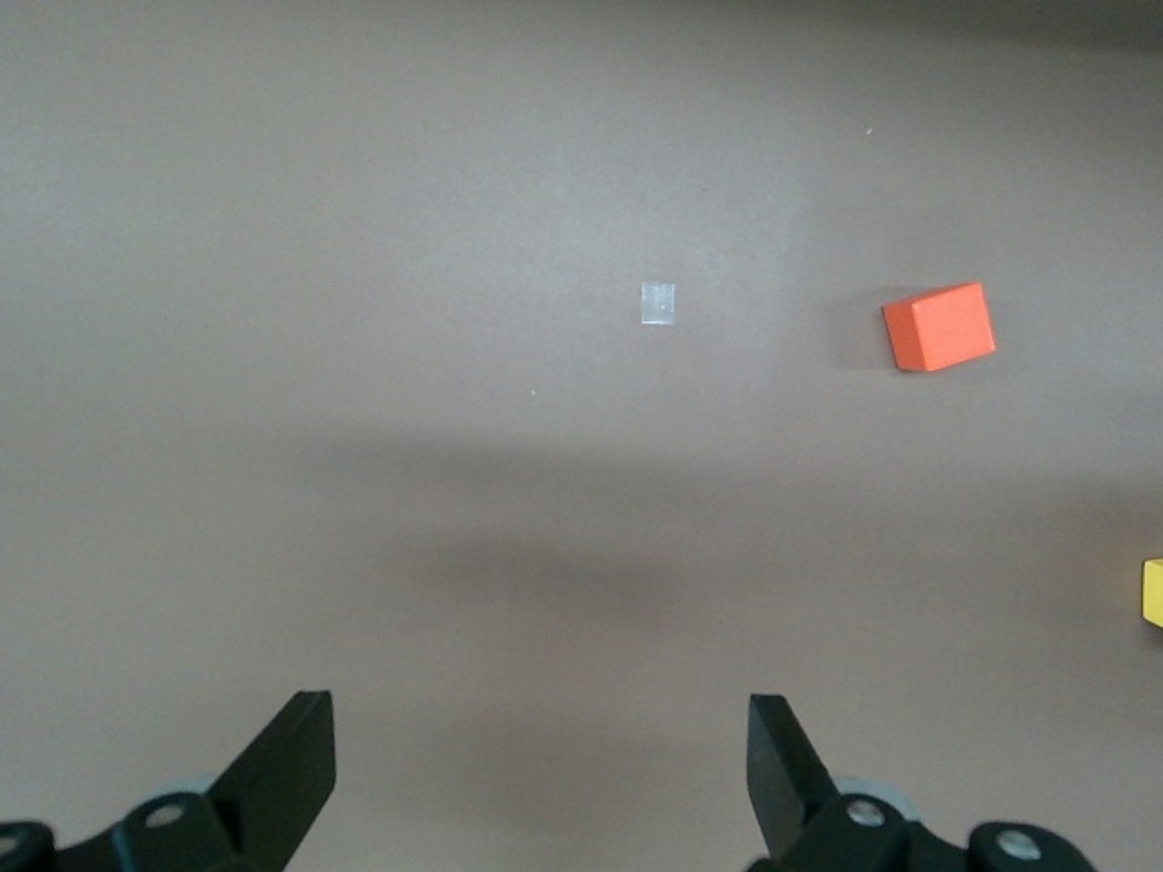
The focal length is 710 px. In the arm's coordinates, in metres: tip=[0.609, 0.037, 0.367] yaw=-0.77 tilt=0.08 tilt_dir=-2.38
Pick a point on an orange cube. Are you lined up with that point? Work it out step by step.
Orange cube: at (938, 327)
Going straight down, the gripper lands at: (575, 441)
Offset right in the picture ≈ 0.249 m
Offset up in the picture ≈ 0.080 m
Picture right, in the arm's axes = (cos(yaw), sin(yaw)) = (cos(-0.77), sin(-0.77)) = (0.718, -0.696)
Picture up, in the arm's axes = (-sin(yaw), cos(yaw)) = (0.696, 0.718)
Move = offset right × picture right + offset up × picture up = 0.249 × (0.718, -0.696) + 0.080 × (0.696, 0.718) = (0.234, -0.116) m
Goal = tip + move = (0.609, 0.037) + (0.234, -0.116) = (0.843, -0.079) m
Length of the move = √(0.234² + (-0.116)²) = 0.261 m
Lined up (within 0.02 m)? 0.261 ≥ 0.02, so no
